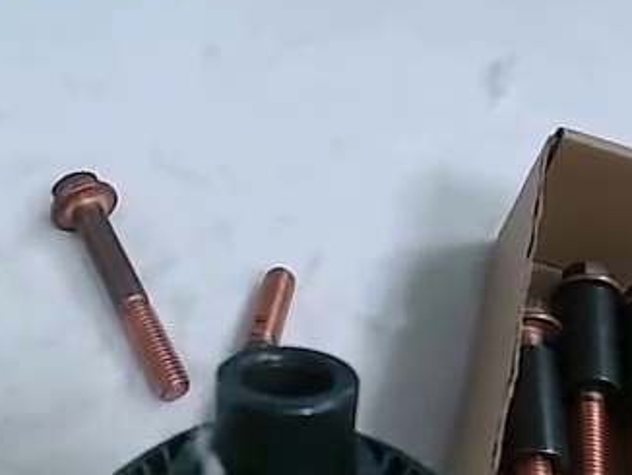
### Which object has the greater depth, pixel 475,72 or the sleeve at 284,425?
pixel 475,72

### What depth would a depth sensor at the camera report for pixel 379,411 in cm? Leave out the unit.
24.0

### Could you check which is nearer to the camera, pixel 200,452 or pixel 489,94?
pixel 200,452

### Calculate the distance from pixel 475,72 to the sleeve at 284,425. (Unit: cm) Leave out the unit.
26.4

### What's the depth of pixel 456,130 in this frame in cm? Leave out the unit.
32.2

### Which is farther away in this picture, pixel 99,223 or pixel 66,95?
pixel 66,95

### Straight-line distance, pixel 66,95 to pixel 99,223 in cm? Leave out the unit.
6.8

